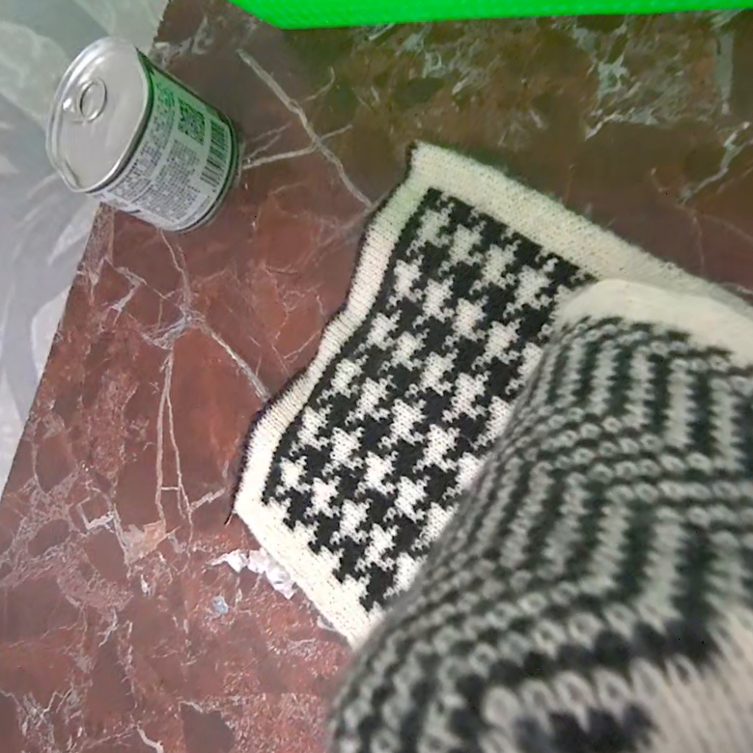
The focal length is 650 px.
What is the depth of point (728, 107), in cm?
25.0
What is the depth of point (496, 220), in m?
0.284
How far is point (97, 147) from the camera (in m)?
0.329
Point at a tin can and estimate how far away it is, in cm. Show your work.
Pixel: (137, 144)
Opposite edges: (115, 206), (170, 78)
Apparent size = √((170 - 115)² + (206 - 78)²) = 139 px
Actual size ≈ 6.6 cm
Depth = focal length · actual size / apparent size = 650 · 6.6 / 139 = 30.9 cm
